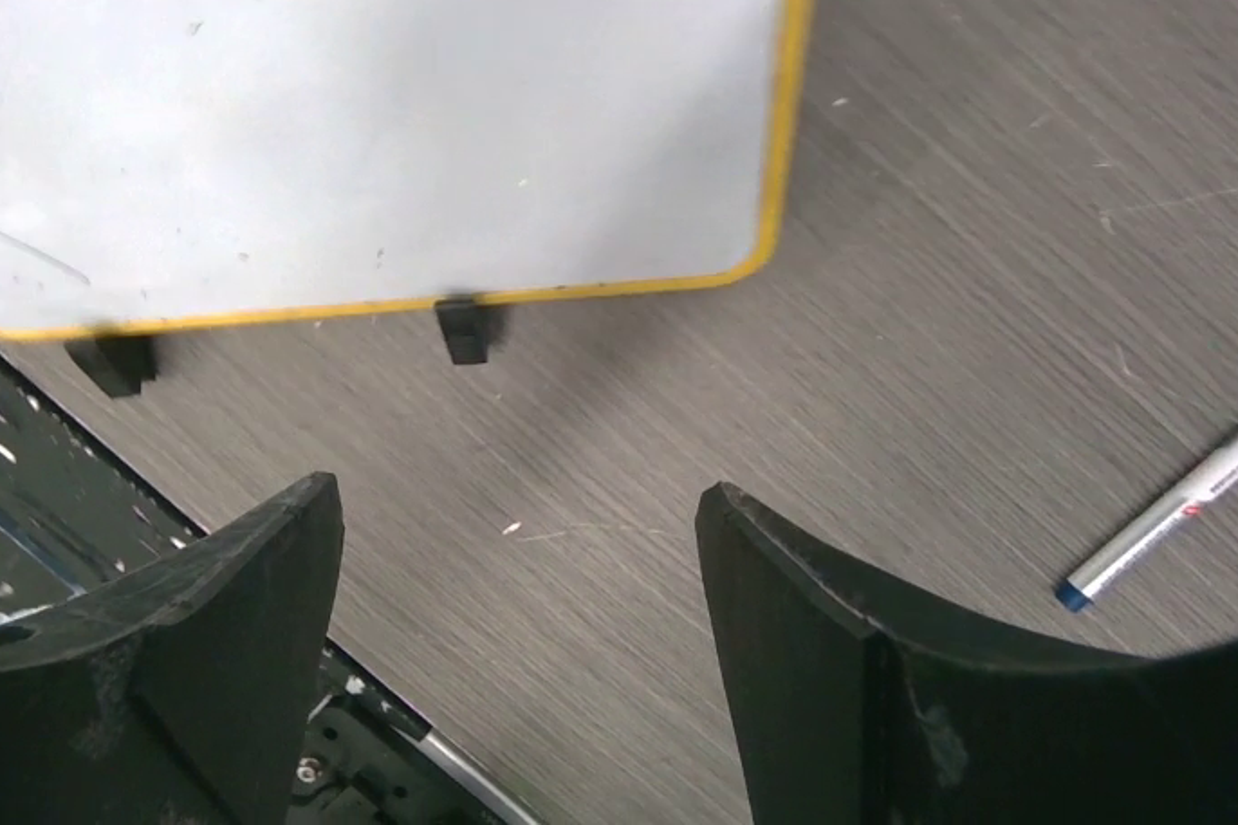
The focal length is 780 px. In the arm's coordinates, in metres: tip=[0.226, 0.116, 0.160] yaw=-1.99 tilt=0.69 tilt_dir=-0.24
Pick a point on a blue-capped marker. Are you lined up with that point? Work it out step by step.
Blue-capped marker: at (1186, 509)
Where the gripper would land if lowered vertically: (581, 373)
Gap right in the image ≈ 0.211 m
Gap up in the image ≈ -0.041 m
Image right, in the arm's axes = (cos(yaw), sin(yaw)) = (cos(-1.99), sin(-1.99)) = (-0.407, -0.913)
Image up, in the arm's axes = (-sin(yaw), cos(yaw)) = (0.913, -0.407)
Move = gap right × image right + gap up × image up = 0.211 × (-0.407, -0.913) + (-0.041) × (0.913, -0.407) = (-0.123, -0.176) m
Goal = tip + move = (0.226, 0.116) + (-0.123, -0.176) = (0.103, -0.060) m
Distance to move = √((-0.123)² + (-0.176)²) = 0.215 m
Lined up (within 0.02 m)? 0.215 ≥ 0.02, so no
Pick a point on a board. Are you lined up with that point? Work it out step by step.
Board: at (320, 121)
Where the gripper would land if lowered vertically: (581, 373)
Gap right in the image ≈ -0.060 m
Gap up in the image ≈ 0.078 m
Image right, in the arm's axes = (cos(yaw), sin(yaw)) = (cos(-1.99), sin(-1.99)) = (-0.407, -0.913)
Image up, in the arm's axes = (-sin(yaw), cos(yaw)) = (0.913, -0.407)
Move = gap right × image right + gap up × image up = -0.060 × (-0.407, -0.913) + 0.078 × (0.913, -0.407) = (0.096, 0.023) m
Goal = tip + move = (0.226, 0.116) + (0.096, 0.023) = (0.322, 0.139) m
Distance to move = √(0.096² + 0.023²) = 0.099 m
Lined up (within 0.02 m)? 0.099 ≥ 0.02, so no
